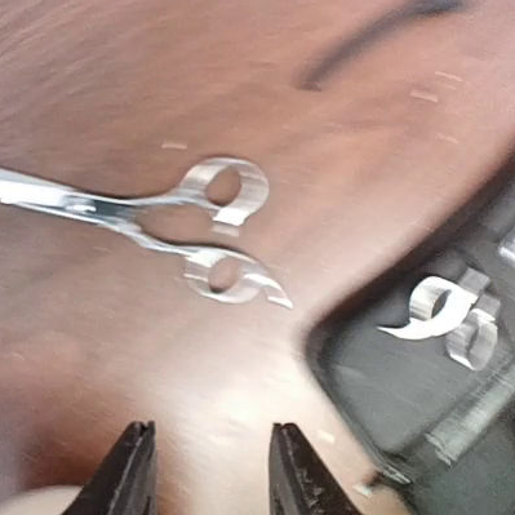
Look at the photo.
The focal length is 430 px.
fingertips → the black pouch at (x=502, y=438) (cm) = 22
